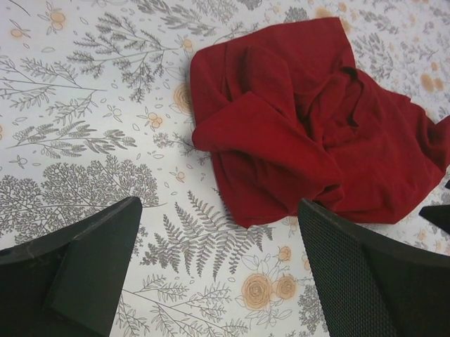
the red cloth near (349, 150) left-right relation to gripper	right
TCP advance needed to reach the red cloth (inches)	6.9
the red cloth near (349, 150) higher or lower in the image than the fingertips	higher
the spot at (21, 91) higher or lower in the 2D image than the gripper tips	higher
